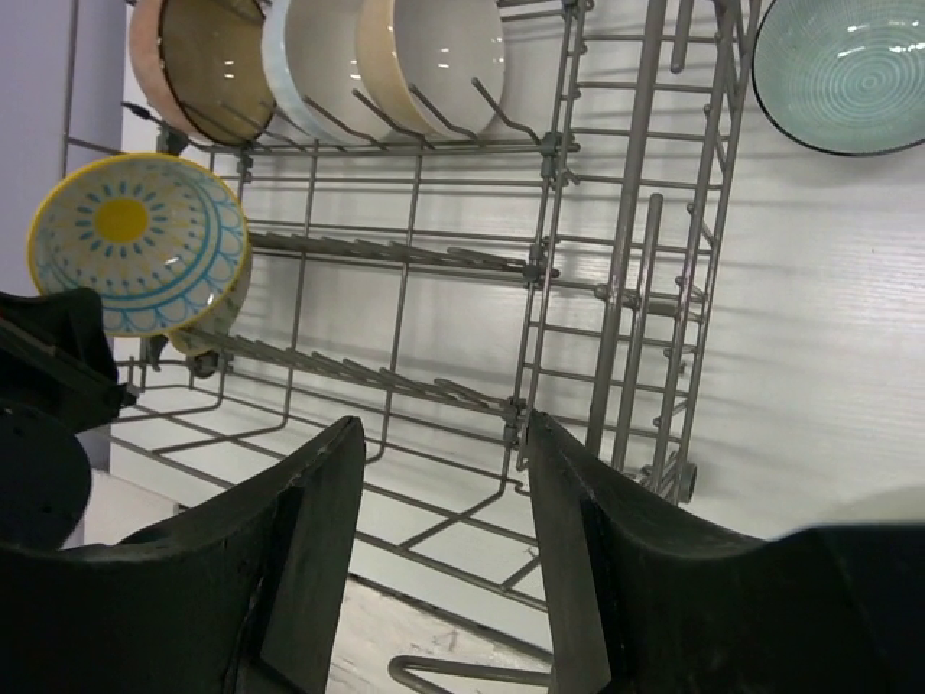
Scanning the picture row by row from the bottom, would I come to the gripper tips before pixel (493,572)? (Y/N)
N.
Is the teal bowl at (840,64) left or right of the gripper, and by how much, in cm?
Just about 21.6 cm right.
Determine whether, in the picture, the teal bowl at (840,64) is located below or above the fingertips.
In the picture, the teal bowl at (840,64) is above the fingertips.
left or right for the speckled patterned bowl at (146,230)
Confirmed: left.
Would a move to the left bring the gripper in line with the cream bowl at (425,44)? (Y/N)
Y
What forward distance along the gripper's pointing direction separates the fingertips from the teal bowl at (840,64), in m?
The teal bowl at (840,64) is 0.243 m ahead.
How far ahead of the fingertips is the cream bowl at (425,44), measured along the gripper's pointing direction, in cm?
Around 30.2 cm to go.
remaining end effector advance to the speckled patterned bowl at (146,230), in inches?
8.5 in or so.
